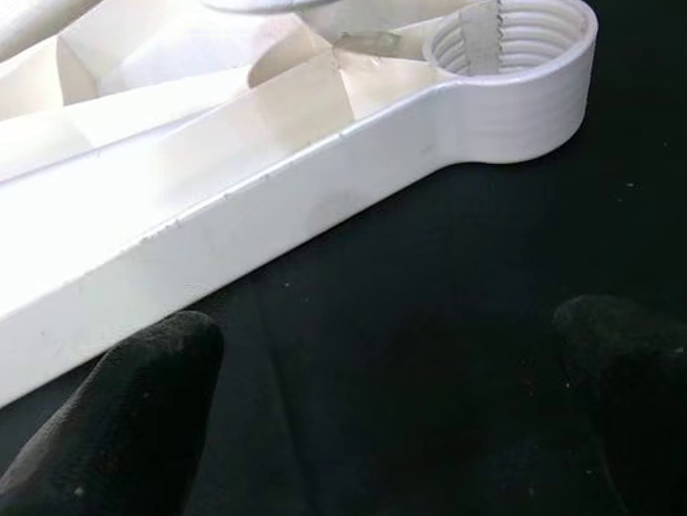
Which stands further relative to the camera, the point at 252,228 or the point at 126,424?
the point at 252,228

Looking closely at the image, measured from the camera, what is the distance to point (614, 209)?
0.562 feet

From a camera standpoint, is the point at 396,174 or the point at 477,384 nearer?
the point at 477,384

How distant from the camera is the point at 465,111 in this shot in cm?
18.5

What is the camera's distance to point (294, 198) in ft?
0.60

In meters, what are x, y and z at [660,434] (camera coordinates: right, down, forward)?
(0.042, 0.024, 0.069)

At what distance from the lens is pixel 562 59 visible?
173 mm

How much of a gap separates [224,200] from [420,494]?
0.11 metres

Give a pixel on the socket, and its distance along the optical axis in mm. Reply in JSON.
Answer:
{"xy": [514, 43], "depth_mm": 206}

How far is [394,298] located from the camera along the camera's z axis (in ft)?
0.57

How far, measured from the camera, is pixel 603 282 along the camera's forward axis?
155 mm

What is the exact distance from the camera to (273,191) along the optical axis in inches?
7.00

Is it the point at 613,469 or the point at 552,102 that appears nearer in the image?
the point at 613,469

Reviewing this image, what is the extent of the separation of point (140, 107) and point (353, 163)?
0.09m

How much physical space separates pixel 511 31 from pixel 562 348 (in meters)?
0.15

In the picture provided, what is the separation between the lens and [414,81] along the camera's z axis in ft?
0.63

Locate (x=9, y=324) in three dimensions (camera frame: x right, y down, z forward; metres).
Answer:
(-0.105, 0.021, 0.168)

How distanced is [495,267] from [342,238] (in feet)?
0.19
